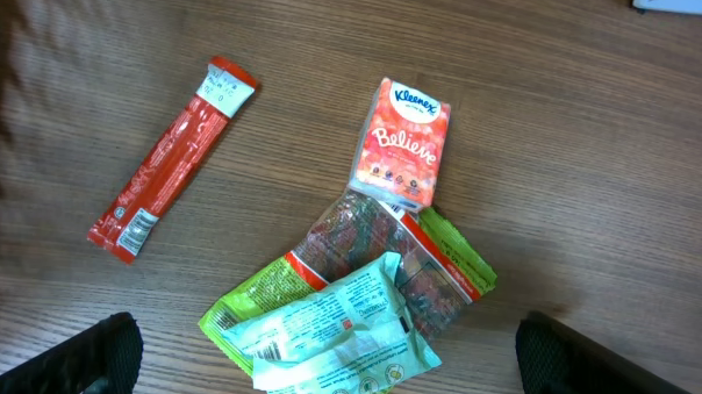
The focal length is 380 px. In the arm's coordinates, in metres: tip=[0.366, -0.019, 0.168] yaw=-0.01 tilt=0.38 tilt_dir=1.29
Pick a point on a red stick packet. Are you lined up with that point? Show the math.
Red stick packet: at (119, 231)
Spot straight below the gripper: (303, 224)
Gap right in the image ≈ -0.124 m
Gap up in the image ≈ -0.003 m
Image right, in the arm's axes = (cos(yaw), sin(yaw)) = (cos(-0.01), sin(-0.01)) = (1.000, -0.010)
Image up, in the arm's axes = (-sin(yaw), cos(yaw)) = (0.010, 1.000)
Move = gap right × image right + gap up × image up = -0.124 × (1.000, -0.010) + (-0.003) × (0.010, 1.000) = (-0.124, -0.002) m
New position = tip + move = (0.366, -0.019) + (-0.124, -0.002) = (0.242, -0.021) m
Distance to move = √((-0.124)² + (-0.002)²) = 0.124 m
Lined up (within 0.02 m)? 0.124 ≥ 0.02, so no
